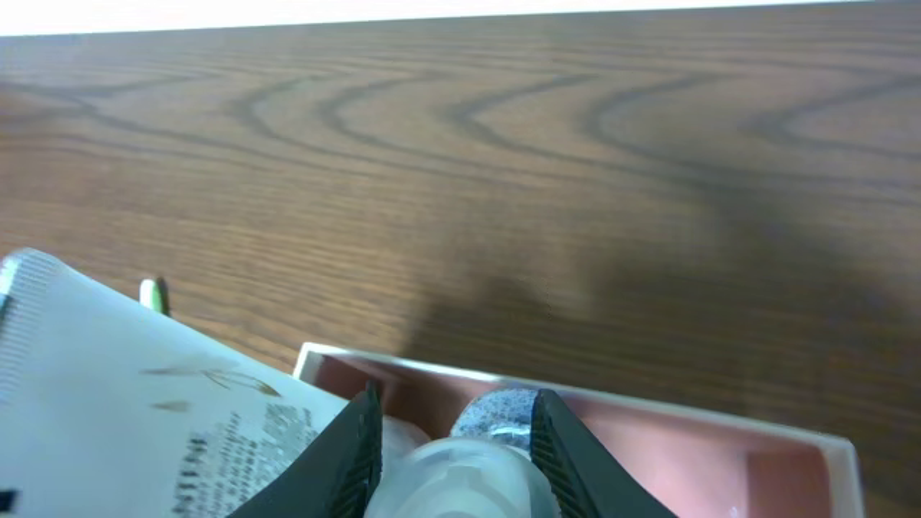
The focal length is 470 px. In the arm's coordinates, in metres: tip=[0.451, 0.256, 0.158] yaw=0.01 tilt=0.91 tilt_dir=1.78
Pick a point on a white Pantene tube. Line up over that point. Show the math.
White Pantene tube: pixel (154, 425)
Spot straight below the gripper: (455, 428)
Offset right in the image ≈ -0.055 m
Offset up in the image ≈ -0.001 m
Image right, in the arm's axes = (cos(yaw), sin(yaw)) = (cos(0.01), sin(0.01)) = (1.000, 0.010)
Image up, in the arm's axes = (-sin(yaw), cos(yaw)) = (-0.010, 1.000)
Move = offset right * image right + offset up * image up = -0.055 * (1.000, 0.010) + (-0.001) * (-0.010, 1.000) = (-0.055, -0.002) m
New position = tip + move = (0.451, 0.256) + (-0.055, -0.002) = (0.396, 0.254) m
Distance to move = sqrt((-0.055)^2 + (-0.002)^2) = 0.055 m
Lined up before moving (within 0.02 m)? 0.055 >= 0.02, so no
